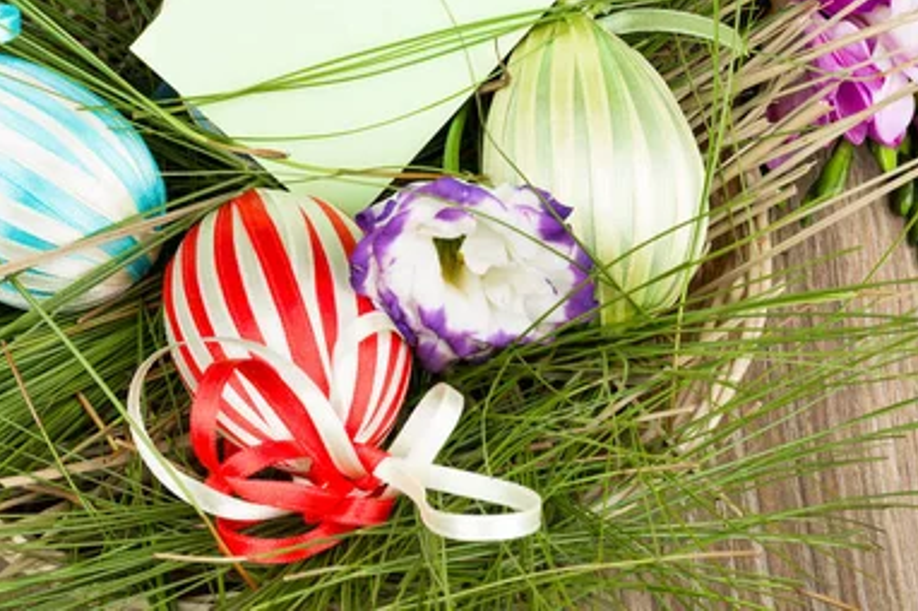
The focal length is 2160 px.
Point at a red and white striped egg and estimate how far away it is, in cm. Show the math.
Pixel: (279, 311)
Endpoints: (203, 220), (385, 436)
Size in the image = sqrt((385 - 203)^2 + (436 - 220)^2) = 282 px
Actual size ≈ 5.3 cm
Distance from the camera = focal length * actual size / size in the image = 2160 * 5.3 / 282 = 40.6 cm
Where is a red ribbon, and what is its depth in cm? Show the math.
Pixel: (296, 455)
Endpoints: (198, 383), (342, 535)
Size in the image = sqrt((342 - 198)^2 + (535 - 383)^2) = 209 px
Actual size ≈ 3.9 cm
Distance from the camera = focal length * actual size / size in the image = 2160 * 3.9 / 209 = 40.3 cm
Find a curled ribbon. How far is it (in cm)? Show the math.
Pixel: (320, 460)
Endpoints: (128, 417), (541, 508)
Size in the image = sqrt((541 - 128)^2 + (508 - 417)^2) = 423 px
Actual size ≈ 7.8 cm
Distance from the camera = focal length * actual size / size in the image = 2160 * 7.8 / 423 = 39.8 cm
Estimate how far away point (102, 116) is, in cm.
42.4
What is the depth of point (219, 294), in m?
0.406
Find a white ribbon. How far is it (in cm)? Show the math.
Pixel: (344, 455)
Endpoints: (128, 398), (541, 499)
Size in the image = sqrt((541 - 128)^2 + (499 - 398)^2) = 425 px
Actual size ≈ 7.8 cm
Distance from the camera = focal length * actual size / size in the image = 2160 * 7.8 / 425 = 39.6 cm
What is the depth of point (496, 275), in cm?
40.5
